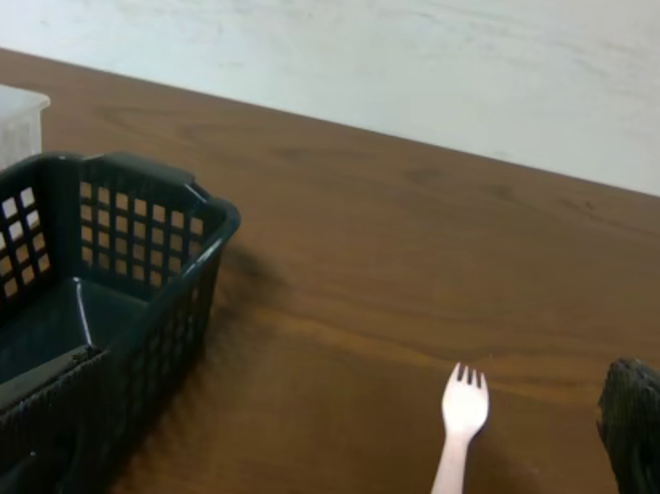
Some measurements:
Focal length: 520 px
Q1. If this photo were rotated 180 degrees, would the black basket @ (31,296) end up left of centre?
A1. no

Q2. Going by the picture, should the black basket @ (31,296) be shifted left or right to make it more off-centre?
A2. left

